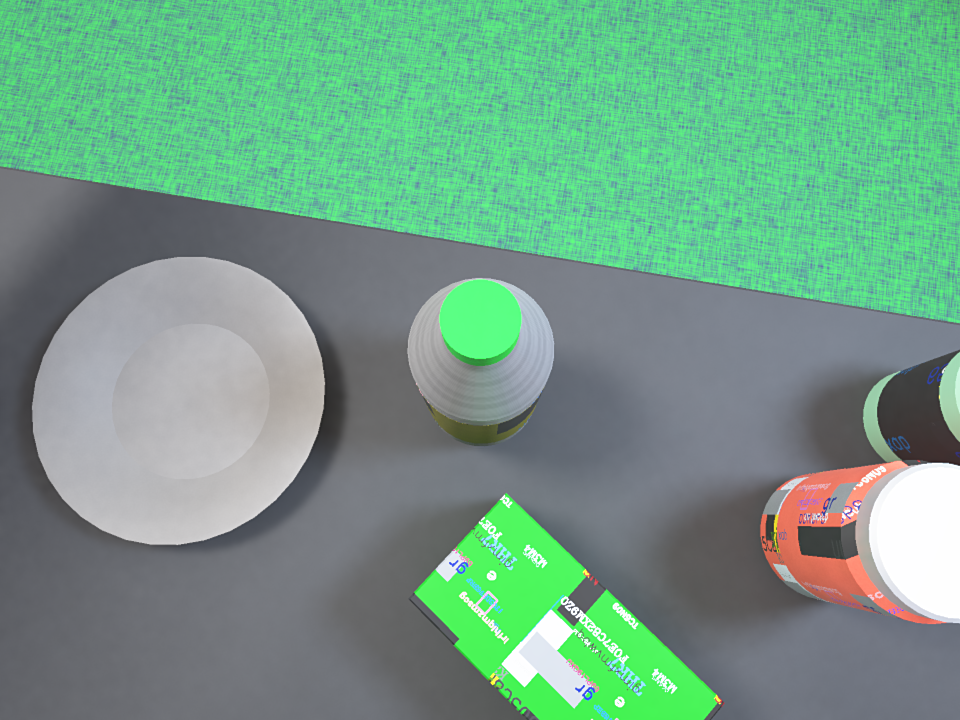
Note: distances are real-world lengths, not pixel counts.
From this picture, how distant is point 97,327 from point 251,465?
0.118 m

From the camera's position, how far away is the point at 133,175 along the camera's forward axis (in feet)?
4.159

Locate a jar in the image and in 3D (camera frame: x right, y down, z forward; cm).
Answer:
(871,538), at (15.3, 7.0, 28.8)

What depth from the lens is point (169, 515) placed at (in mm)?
390

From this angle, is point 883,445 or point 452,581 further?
point 883,445

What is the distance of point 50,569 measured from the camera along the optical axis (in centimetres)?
39.9

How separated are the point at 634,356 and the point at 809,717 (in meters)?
0.209

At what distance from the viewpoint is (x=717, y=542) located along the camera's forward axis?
0.400 meters

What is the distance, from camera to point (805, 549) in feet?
1.118

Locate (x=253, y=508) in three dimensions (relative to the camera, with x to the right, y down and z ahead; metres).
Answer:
(-0.119, 0.078, 0.385)

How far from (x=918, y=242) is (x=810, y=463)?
1026 mm

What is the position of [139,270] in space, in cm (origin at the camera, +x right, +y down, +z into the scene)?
(-19.1, -5.0, 41.3)

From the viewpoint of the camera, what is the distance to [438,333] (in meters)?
0.291

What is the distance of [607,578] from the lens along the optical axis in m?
0.396

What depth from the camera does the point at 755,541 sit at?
0.400 metres

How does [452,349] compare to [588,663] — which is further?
[588,663]

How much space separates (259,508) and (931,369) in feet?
1.135

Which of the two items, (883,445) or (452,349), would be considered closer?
(452,349)

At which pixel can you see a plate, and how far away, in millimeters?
(178, 400), 414 millimeters
